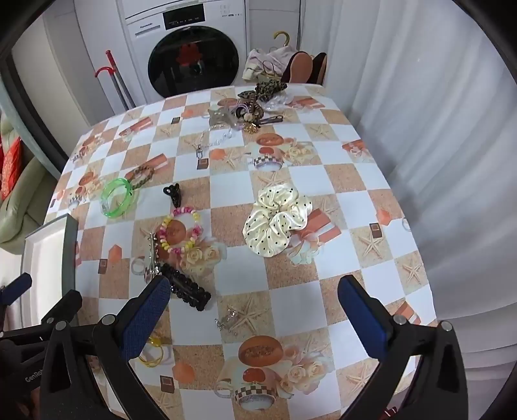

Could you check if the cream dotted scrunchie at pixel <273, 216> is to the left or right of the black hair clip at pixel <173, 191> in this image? right
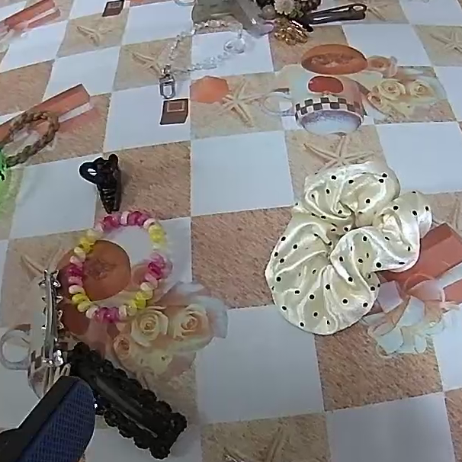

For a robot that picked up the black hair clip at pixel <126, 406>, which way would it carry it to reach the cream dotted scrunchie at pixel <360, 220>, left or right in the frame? right
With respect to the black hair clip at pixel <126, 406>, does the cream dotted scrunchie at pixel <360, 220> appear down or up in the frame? up
